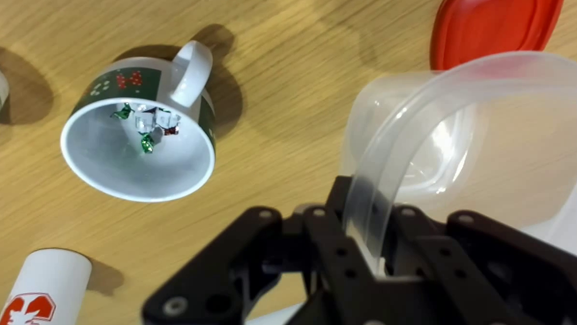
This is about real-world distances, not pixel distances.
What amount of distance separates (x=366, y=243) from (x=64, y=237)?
512 mm

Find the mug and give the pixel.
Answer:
(137, 170)

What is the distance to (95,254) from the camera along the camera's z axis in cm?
54.4

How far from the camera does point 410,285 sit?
9.5 cm

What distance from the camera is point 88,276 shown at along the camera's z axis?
544 millimetres

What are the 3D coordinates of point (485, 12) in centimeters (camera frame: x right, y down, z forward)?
(18.3, -14.0, 33.0)

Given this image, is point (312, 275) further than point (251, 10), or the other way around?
point (251, 10)

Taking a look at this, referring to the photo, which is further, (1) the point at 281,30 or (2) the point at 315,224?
(1) the point at 281,30

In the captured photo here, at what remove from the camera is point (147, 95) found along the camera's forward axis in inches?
10.17

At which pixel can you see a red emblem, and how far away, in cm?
(40, 306), 45.4 cm

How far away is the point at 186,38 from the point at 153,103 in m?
0.092

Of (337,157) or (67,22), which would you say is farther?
(337,157)

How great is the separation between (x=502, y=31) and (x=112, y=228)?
0.533 m

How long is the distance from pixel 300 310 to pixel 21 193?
483mm

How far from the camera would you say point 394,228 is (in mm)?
132

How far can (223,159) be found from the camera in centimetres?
42.9

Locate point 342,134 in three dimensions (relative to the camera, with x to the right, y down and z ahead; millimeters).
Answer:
(64, -34, 422)

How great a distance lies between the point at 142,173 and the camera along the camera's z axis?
0.344 meters

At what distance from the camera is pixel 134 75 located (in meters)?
0.273
